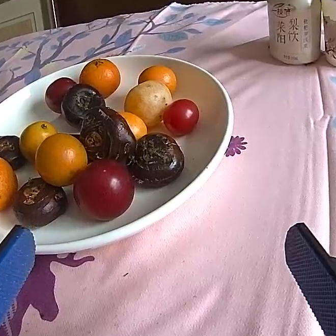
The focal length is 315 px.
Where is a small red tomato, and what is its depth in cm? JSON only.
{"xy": [181, 117], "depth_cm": 25.7}
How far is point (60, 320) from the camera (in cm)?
16.4
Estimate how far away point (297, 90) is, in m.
0.30
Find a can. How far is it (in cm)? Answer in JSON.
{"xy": [293, 22], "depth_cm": 30.7}
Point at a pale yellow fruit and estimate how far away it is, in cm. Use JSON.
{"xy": [149, 102], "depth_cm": 26.3}
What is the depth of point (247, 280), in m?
0.17
